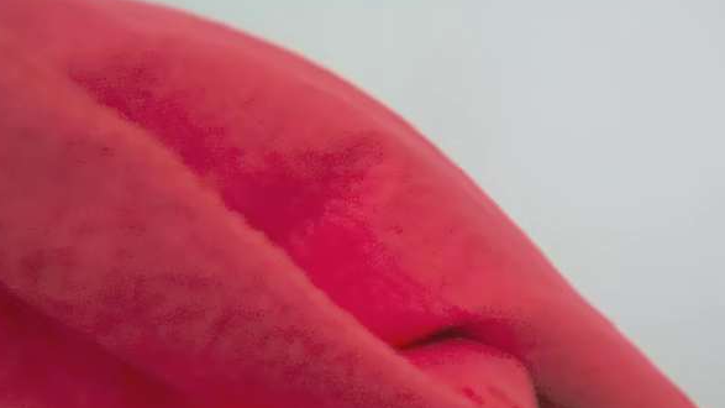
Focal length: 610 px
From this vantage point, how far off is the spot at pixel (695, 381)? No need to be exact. approx. 525 mm
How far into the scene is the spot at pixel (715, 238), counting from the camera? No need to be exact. approx. 490 mm
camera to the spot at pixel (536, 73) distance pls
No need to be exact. approx. 549 mm
